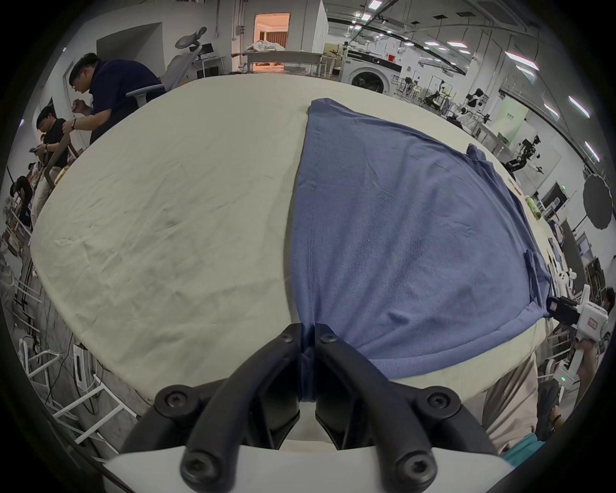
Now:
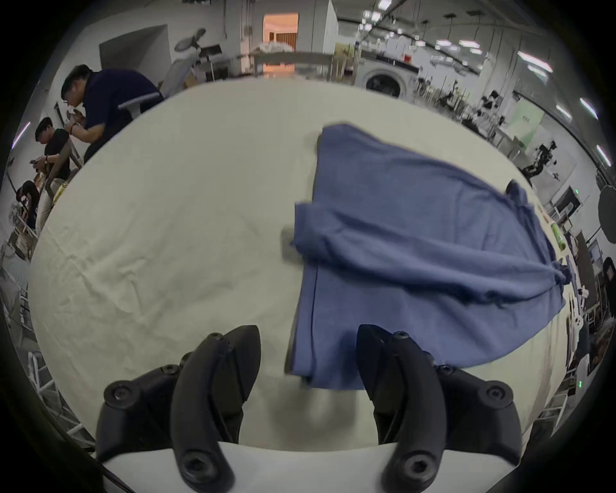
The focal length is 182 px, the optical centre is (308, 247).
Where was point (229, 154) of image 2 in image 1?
[250, 115]
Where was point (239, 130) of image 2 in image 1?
[253, 104]
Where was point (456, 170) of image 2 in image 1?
[410, 131]
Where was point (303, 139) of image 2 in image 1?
[299, 110]
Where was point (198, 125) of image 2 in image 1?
[218, 102]
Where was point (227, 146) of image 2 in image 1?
[246, 111]
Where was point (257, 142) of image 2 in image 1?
[268, 110]
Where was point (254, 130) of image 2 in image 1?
[264, 105]
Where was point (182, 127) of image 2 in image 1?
[203, 103]
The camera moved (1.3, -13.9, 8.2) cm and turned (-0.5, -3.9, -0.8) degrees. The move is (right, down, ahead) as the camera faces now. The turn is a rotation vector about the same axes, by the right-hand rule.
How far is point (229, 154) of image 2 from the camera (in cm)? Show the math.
Same point in image 1: (250, 115)
Lens distortion: too large to triangulate
Depth: about 20.4 cm
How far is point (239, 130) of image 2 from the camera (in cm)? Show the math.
Same point in image 1: (253, 104)
Lens distortion: too large to triangulate
Depth: about 24.3 cm
